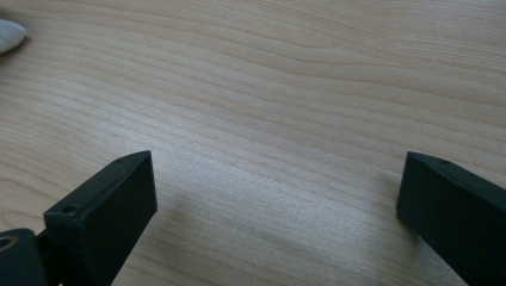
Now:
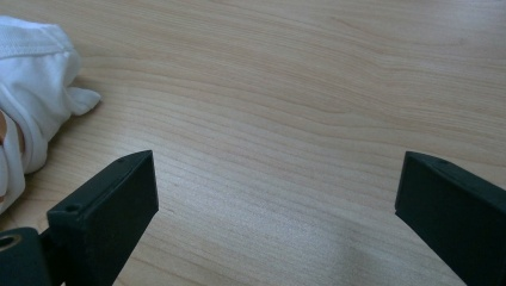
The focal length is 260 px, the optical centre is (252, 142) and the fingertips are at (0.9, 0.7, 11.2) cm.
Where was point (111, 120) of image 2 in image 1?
[40, 61]
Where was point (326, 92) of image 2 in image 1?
[306, 24]
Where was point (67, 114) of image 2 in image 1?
out of view
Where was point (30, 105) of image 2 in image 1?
out of view
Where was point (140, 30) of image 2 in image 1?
out of view
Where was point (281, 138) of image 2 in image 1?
[246, 78]
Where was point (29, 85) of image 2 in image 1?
out of view
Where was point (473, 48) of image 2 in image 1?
out of view
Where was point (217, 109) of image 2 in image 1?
[171, 45]
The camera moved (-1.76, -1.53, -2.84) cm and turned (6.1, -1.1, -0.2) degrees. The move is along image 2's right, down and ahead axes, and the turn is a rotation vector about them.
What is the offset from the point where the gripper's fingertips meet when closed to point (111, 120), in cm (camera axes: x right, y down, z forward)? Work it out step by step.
In image 1: (40, 61)
Lens distortion: small
With the camera's turn undone = (40, 61) rotated by (-6.1, 1.1, 0.2) degrees = (54, 91)
Shift in x = 54 - 111 = -57 px
Pixels from centre = 54 - 252 = -198 px
Depth = (focal length × move right - pixels from centre × move ahead) / shift = (260 × (-1.76) - (-198) × (-2.84)) / (-57) = (-457.6 - 562.32) / (-57) = -1019.92 / (-57) = 17.9 cm
Right of the camera = (x - centre x) × depth / focal length = (111 - 252) × 17.9 / 260 = -9.7 cm
Down from the camera = (y - centre y) × depth / focal length = (120 - 142) × 17.9 / 260 = -1.5 cm
From the fingertips = (right, down, depth) - fingertips = (-9.7, -1.5, 17.9) - (0.9, 0.7, 11.2) = (-10.6, -2.2, 6.7) cm
Between the fingers? no
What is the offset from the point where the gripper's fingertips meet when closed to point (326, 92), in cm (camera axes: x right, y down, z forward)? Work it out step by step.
In image 1: (306, 24)
Lens distortion: small
With the camera's turn undone = (306, 24) rotated by (-6.1, 1.1, 0.2) degrees = (309, 56)
Shift in y = 56 - 92 = -36 px
Pixels from centre = 56 - 142 = -86 px
Depth = (focal length × move down - pixels from centre × move ahead) / shift = (260 × (-1.53) - (-86) × (-2.84)) / (-36) = (-397.8 - 244.24) / (-36) = -642.04 / (-36) = 17.8 cm
Right of the camera = (x - centre x) × depth / focal length = (326 - 252) × 17.8 / 260 = 5.1 cm
Down from the camera = (y - centre y) × depth / focal length = (92 - 142) × 17.8 / 260 = -3.4 cm
From the fingertips = (right, down, depth) - fingertips = (5.1, -3.4, 17.8) - (0.9, 0.7, 11.2) = (4.2, -4.1, 6.6) cm
Between the fingers? no
